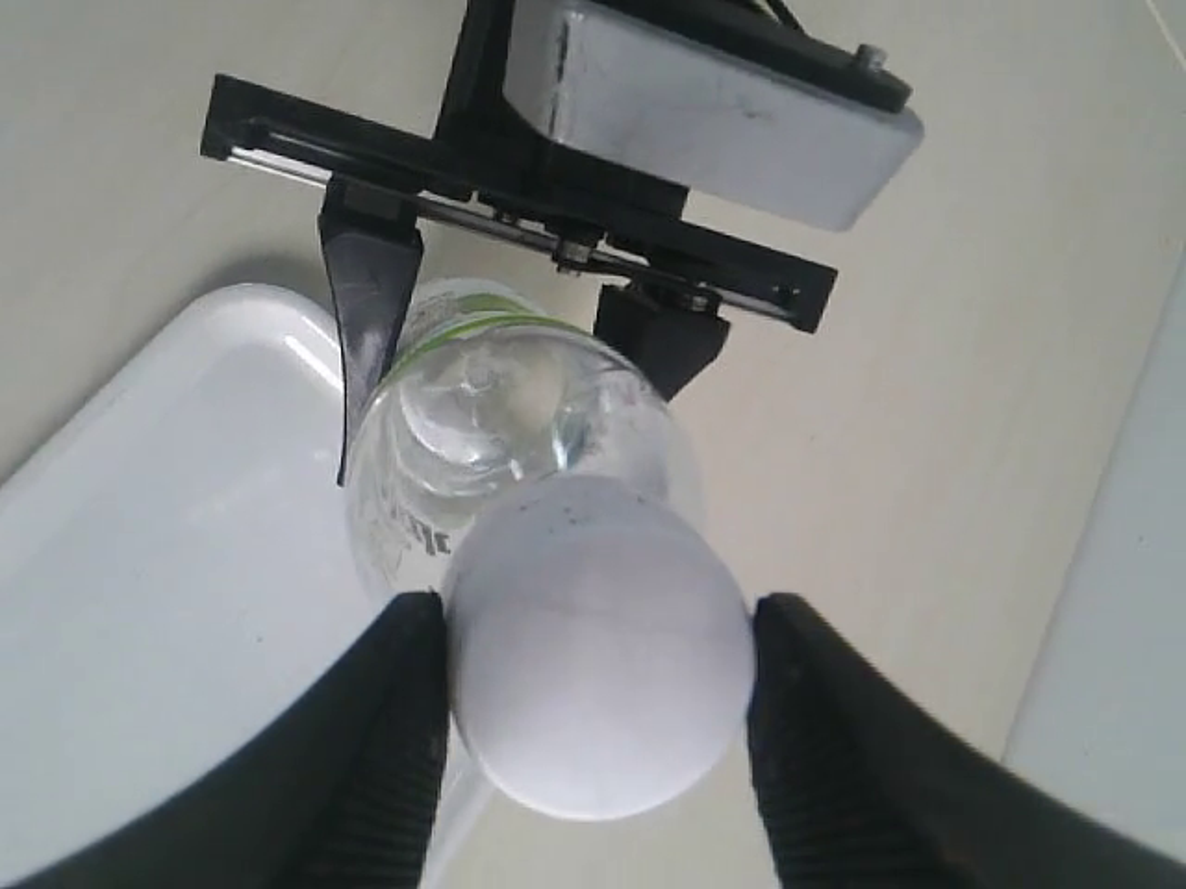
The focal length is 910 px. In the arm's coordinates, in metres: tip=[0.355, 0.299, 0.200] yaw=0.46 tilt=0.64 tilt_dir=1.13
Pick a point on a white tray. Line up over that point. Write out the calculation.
White tray: pixel (182, 591)
Where the gripper would land: (602, 666)
Offset right in the image ≈ -0.020 m
Offset up in the image ≈ -0.022 m (measured in the arm's xy plane; from this camera angle, the point appears above the landing spot)
Image right, in the arm's axes = (cos(yaw), sin(yaw)) = (cos(0.46), sin(0.46)) = (0.896, 0.444)
Image up, in the arm's axes = (-sin(yaw), cos(yaw)) = (-0.444, 0.896)
Move = offset right × image right + offset up × image up = -0.020 × (0.896, 0.444) + (-0.022) × (-0.444, 0.896) = (-0.008, -0.029) m
New position = tip + move = (0.355, 0.299) + (-0.008, -0.029) = (0.347, 0.270) m
Distance to move = √((-0.008)² + (-0.029)²) = 0.030 m
Lined up already (within 0.02 m)? 0.030 ≥ 0.02, so no
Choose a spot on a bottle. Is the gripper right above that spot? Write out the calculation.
Bottle: pixel (501, 397)
Where the gripper would land: (602, 666)
Offset right in the image ≈ 0.010 m (measured in the arm's xy plane; from this camera angle, the point appears left of the landing spot)
Offset up in the image ≈ 0.038 m
Image right, in the arm's axes = (cos(yaw), sin(yaw)) = (cos(0.46), sin(0.46)) = (0.896, 0.444)
Image up, in the arm's axes = (-sin(yaw), cos(yaw)) = (-0.444, 0.896)
Move = offset right × image right + offset up × image up = 0.010 × (0.896, 0.444) + 0.038 × (-0.444, 0.896) = (-0.008, 0.038) m
New position = tip + move = (0.355, 0.299) + (-0.008, 0.038) = (0.347, 0.337) m
Distance to move = √((-0.008)² + 0.038²) = 0.039 m
Lined up (within 0.02 m)? 0.039 ≥ 0.02, so no
